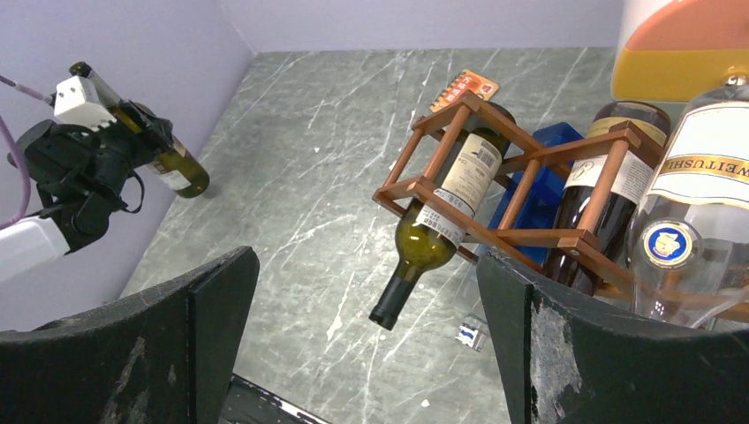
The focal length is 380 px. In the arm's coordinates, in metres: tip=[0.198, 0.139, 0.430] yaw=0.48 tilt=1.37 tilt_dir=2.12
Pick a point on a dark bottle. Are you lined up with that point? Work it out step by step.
Dark bottle: at (565, 271)
Spot straight below the gripper: (485, 368)
Gap right in the image ≈ 0.102 m
Gap up in the image ≈ 0.071 m
Image right, in the arm's axes = (cos(yaw), sin(yaw)) = (cos(0.48), sin(0.48)) = (0.887, 0.462)
Image up, in the arm's axes = (-sin(yaw), cos(yaw)) = (-0.462, 0.887)
Move = gap right × image right + gap up × image up = 0.102 × (0.887, 0.462) + 0.071 × (-0.462, 0.887) = (0.058, 0.110) m
New position = tip + move = (0.198, 0.139) + (0.058, 0.110) = (0.256, 0.249) m
Length of the move = √(0.058² + 0.110²) = 0.124 m
Lined up (within 0.02 m)? 0.124 ≥ 0.02, so no
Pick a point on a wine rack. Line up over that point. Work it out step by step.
Wine rack: at (643, 147)
Spot straight below the gripper: (485, 368)
Gap right in the image ≈ 0.181 m
Gap up in the image ≈ 0.158 m
Image right, in the arm's axes = (cos(yaw), sin(yaw)) = (cos(0.48), sin(0.48)) = (0.887, 0.462)
Image up, in the arm's axes = (-sin(yaw), cos(yaw)) = (-0.462, 0.887)
Move = gap right × image right + gap up × image up = 0.181 × (0.887, 0.462) + 0.158 × (-0.462, 0.887) = (0.088, 0.224) m
New position = tip + move = (0.198, 0.139) + (0.088, 0.224) = (0.286, 0.363) m
Length of the move = √(0.088² + 0.224²) = 0.241 m
Lined up before the move (within 0.02 m)? 0.241 ≥ 0.02, so no
